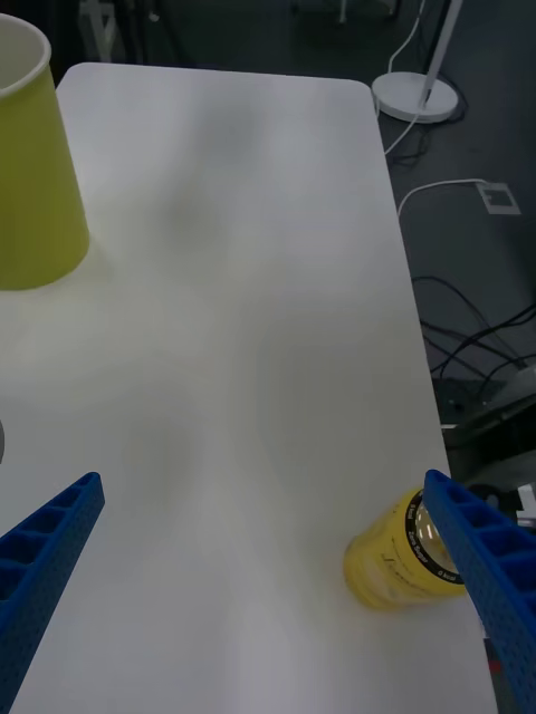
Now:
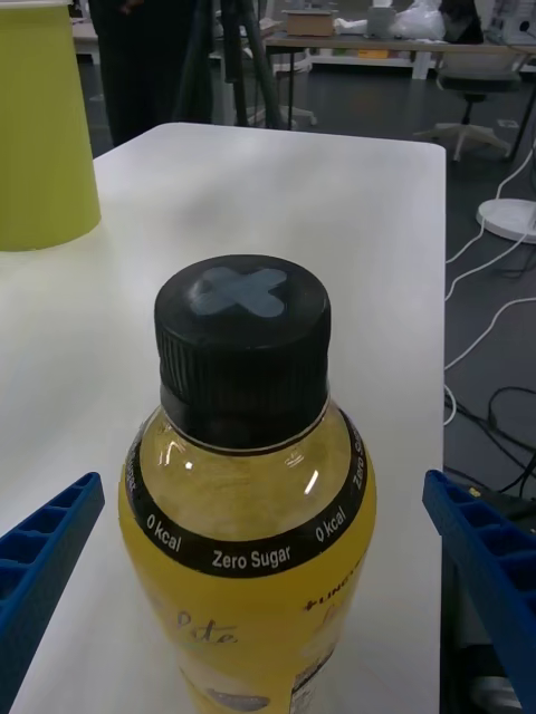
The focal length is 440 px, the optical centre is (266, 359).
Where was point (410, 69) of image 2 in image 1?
out of view
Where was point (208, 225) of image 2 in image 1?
[196, 225]
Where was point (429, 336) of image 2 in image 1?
[409, 322]
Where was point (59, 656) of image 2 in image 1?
[274, 602]
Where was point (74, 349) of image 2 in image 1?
[154, 388]
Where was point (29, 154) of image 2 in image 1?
[41, 206]
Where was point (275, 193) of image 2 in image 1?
[238, 172]
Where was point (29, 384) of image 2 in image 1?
[138, 429]
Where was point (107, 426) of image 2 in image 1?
[219, 451]
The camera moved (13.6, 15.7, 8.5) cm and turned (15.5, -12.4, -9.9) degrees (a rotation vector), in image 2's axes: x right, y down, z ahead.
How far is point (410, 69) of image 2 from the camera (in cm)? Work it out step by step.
In image 1: out of view, so can't triangulate
Depth ≈ 561.2 cm
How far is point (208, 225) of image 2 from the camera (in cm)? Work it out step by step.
In image 1: (196, 225)
Lens distortion: small
Without the rotation = (196, 225) rotated by (-15.5, 12.4, 9.9) degrees = (306, 347)
Shift in y = 347 - 225 = 122 px
Pixels from centre = 347 - 359 = -12 px
Depth = (focal length * move down - pixels from centre * move ahead) / shift = (440 * 15.7 - (-12) * 8.5) / 122 = (6908 - (-102)) / 122 = 7010 / 122 = 57.5 cm
